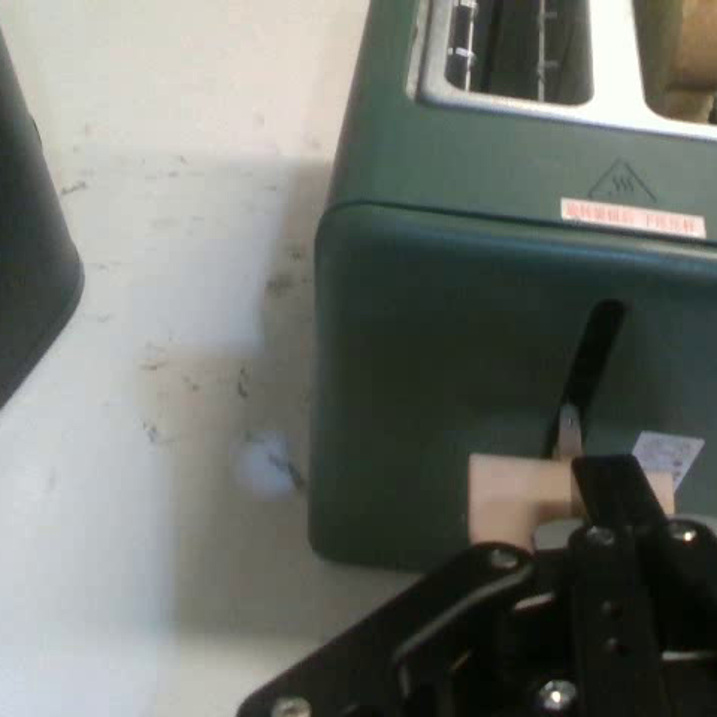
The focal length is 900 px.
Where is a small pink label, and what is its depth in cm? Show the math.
Pixel: (574, 209)
Opposite edges: (562, 208), (706, 228)
Apparent size = sqrt((706 - 562)^2 + (228 - 208)^2) = 145 px
Physical size: about 3.0 cm
Distance = focal length * physical size / apparent size = 900 * 3.0 / 145 = 18.6 cm
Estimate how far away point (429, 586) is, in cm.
12.9
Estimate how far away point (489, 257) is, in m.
0.184
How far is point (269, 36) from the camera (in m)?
0.486
